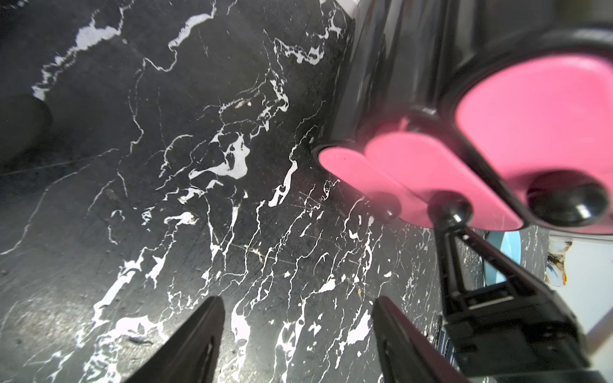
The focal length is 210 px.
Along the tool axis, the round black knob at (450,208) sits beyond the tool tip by 9.2 cm.
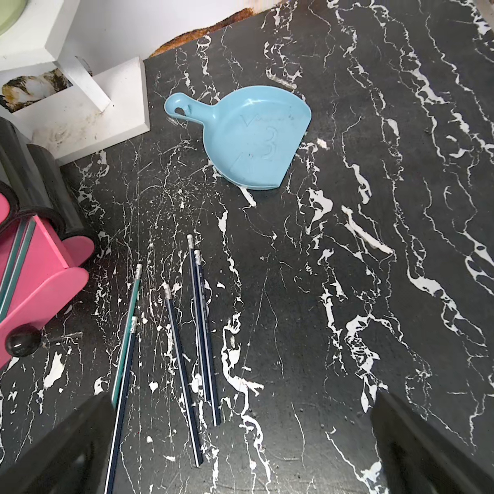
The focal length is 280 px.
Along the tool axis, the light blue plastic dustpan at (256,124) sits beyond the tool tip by 36.4 cm.
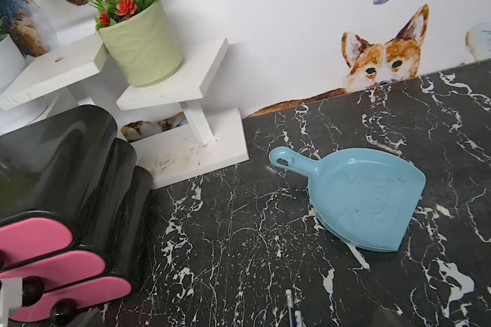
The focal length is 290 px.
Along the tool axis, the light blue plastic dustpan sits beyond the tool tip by 27.8 cm.
